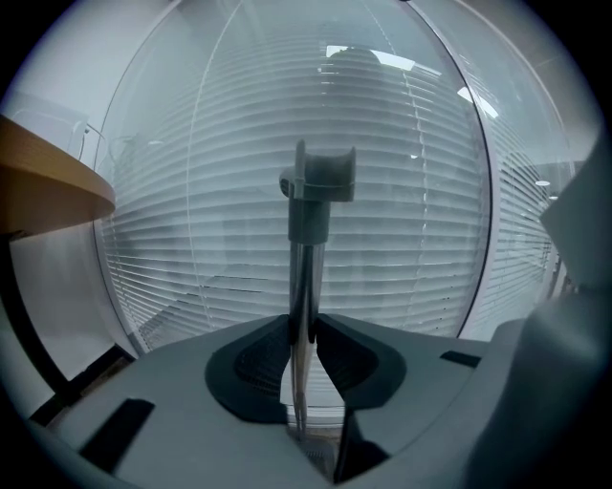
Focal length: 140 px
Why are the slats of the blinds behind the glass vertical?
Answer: They aren't; the slats run horizontally.
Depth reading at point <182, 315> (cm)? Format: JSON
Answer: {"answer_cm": 23.5}
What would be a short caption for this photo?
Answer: Fisheye view of a gripper holding a grey-topped metal pole
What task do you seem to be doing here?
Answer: Gripping an upright metal pole with a grey plastic top
